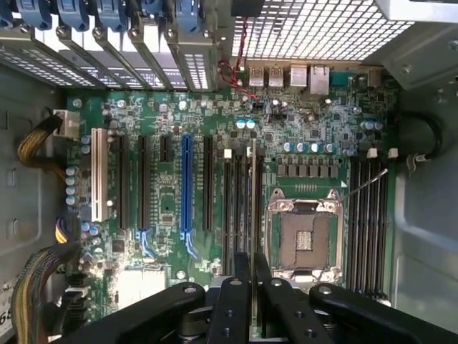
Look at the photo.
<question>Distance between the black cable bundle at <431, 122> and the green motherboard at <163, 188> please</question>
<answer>The direct distance between the black cable bundle at <431, 122> and the green motherboard at <163, 188> works out to 0.240 m.</answer>
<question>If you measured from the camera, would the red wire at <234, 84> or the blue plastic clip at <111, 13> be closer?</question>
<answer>Comparing the red wire at <234, 84> and the blue plastic clip at <111, 13>, the smaller distance from the camera belongs to the blue plastic clip.</answer>
